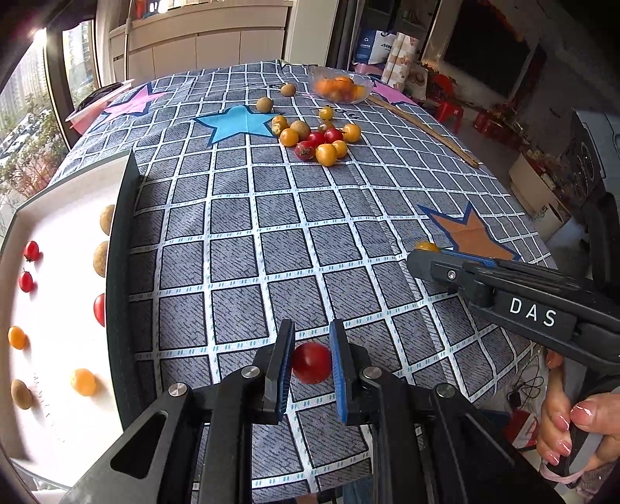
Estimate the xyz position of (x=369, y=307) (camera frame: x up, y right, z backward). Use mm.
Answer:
(-30, 40, -161)

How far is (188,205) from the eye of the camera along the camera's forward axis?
0.607ft

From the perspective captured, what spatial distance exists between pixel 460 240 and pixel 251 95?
397 mm

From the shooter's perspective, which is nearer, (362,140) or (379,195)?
(379,195)

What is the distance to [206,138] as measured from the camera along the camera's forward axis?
0.809ft

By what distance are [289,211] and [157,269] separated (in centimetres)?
11.7

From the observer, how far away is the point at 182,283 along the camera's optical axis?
0.148 m

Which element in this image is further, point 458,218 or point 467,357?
point 458,218

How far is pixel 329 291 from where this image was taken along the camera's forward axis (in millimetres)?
164

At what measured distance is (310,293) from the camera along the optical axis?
161mm

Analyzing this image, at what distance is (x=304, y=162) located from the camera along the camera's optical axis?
0.784 ft

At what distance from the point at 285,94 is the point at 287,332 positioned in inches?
16.07

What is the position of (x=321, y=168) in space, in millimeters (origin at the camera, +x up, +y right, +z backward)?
(102, 9, -237)

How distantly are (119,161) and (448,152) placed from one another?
0.472m

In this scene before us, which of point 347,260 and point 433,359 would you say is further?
point 347,260

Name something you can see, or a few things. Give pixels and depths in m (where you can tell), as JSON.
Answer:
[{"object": "white tray", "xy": [57, 232]}, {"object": "red cherry tomato", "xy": [312, 362], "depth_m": 0.101}, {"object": "checked tablecloth", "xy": [271, 240], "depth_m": 0.178}]

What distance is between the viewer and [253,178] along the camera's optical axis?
212 millimetres

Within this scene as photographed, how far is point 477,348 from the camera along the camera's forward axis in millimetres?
151
